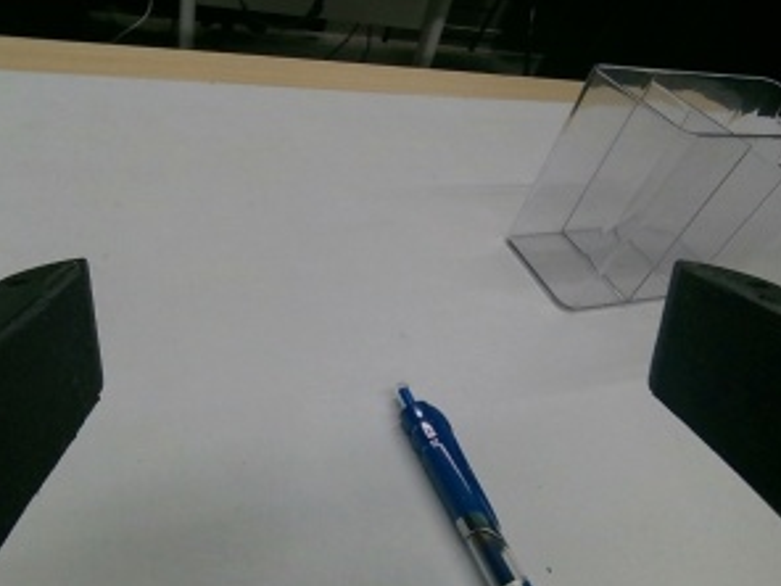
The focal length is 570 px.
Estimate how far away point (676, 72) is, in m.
0.278
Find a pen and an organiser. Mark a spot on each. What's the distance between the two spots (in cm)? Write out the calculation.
Pen: at (457, 484), depth ≈ 19.4 cm
Organiser: at (663, 196), depth ≈ 24.3 cm
Difference across the image ≈ 14.3 cm
Depth difference = 24.3 - 19.4 = 4.9 cm
Straight-line distance = sqrt(difference across the image^2 + depth difference^2) = sqrt(14.3^2 + 4.9^2) = 15.1 cm
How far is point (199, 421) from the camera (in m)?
0.199
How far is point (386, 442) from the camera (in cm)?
20.9
